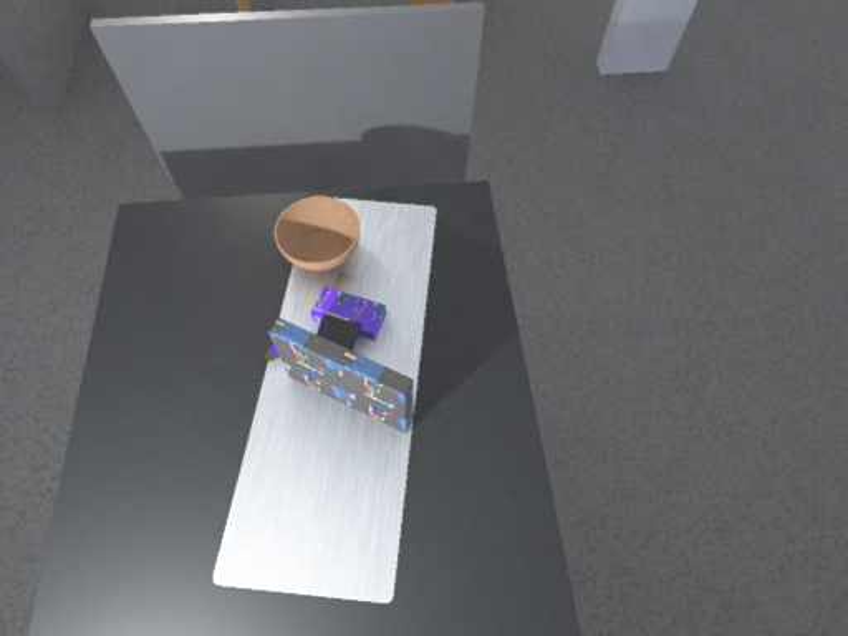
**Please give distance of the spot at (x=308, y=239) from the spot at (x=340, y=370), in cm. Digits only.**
31.7

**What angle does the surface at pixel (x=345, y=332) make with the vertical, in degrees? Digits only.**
69

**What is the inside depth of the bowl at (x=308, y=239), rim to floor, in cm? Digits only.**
4.9

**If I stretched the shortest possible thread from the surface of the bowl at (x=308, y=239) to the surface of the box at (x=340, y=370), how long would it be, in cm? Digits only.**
13.7

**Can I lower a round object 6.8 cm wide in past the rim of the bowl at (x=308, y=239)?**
Yes.

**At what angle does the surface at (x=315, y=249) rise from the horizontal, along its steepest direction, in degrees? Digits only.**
0

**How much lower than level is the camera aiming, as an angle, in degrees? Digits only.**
60

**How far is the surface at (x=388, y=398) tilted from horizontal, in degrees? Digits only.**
90

